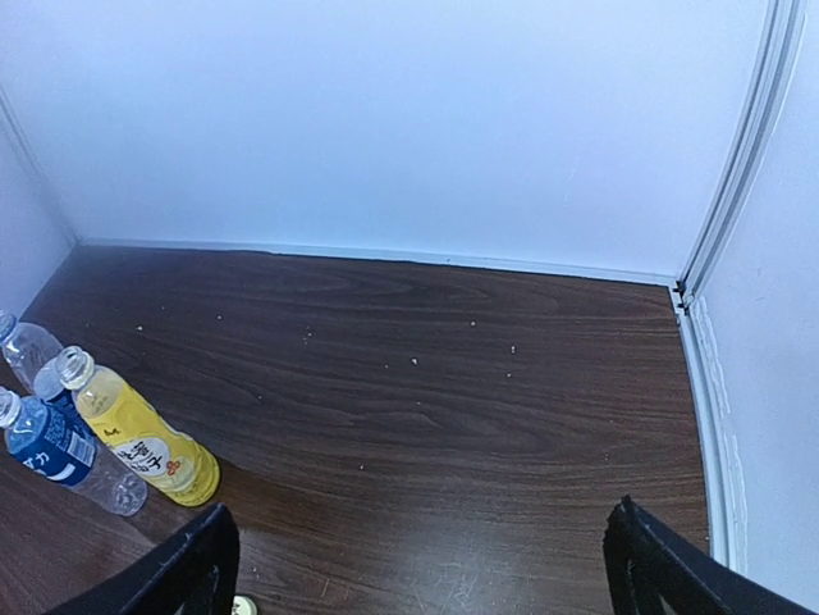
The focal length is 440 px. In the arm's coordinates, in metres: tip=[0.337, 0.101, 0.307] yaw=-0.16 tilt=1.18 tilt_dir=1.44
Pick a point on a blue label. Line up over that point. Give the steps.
Blue label: at (60, 455)
Where the gripper would land: (451, 612)
Error right in the image: about -0.323 m
Error up in the image: about 0.074 m
Image right, in the arm's axes = (cos(yaw), sin(yaw)) = (cos(-0.16), sin(-0.16)) = (0.987, -0.159)
Image up, in the arm's axes = (-sin(yaw), cos(yaw)) = (0.159, 0.987)
Move = error right * image right + error up * image up = -0.323 * (0.987, -0.159) + 0.074 * (0.159, 0.987) = (-0.307, 0.124) m
Target = tip + move = (0.337, 0.101) + (-0.307, 0.124) = (0.030, 0.225) m
Distance to move = sqrt((-0.307)^2 + 0.124^2) = 0.331 m
Lined up already (within 0.02 m)? 0.331 >= 0.02, so no
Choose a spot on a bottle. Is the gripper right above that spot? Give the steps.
Bottle: at (160, 454)
Where the gripper would land: (451, 612)
Error right in the image: about -0.239 m
Error up in the image: about 0.103 m
Image right, in the arm's axes = (cos(yaw), sin(yaw)) = (cos(-0.16), sin(-0.16)) = (0.987, -0.159)
Image up, in the arm's axes = (-sin(yaw), cos(yaw)) = (0.159, 0.987)
Move = error right * image right + error up * image up = -0.239 * (0.987, -0.159) + 0.103 * (0.159, 0.987) = (-0.220, 0.140) m
Target = tip + move = (0.337, 0.101) + (-0.220, 0.140) = (0.117, 0.241) m
Distance to move = sqrt((-0.220)^2 + 0.140^2) = 0.261 m
Lined up (within 0.02 m)? 0.261 >= 0.02, so no
